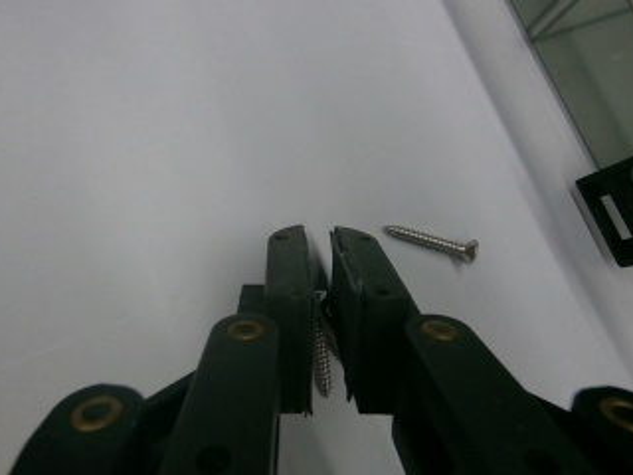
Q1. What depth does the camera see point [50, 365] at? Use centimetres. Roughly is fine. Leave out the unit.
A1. 10

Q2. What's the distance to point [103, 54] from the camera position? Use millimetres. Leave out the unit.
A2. 118

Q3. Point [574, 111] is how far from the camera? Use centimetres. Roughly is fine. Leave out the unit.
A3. 13

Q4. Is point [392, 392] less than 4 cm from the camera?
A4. No

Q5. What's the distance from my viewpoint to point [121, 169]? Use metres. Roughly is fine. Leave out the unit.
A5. 0.11

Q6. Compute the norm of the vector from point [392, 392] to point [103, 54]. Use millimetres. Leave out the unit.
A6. 116

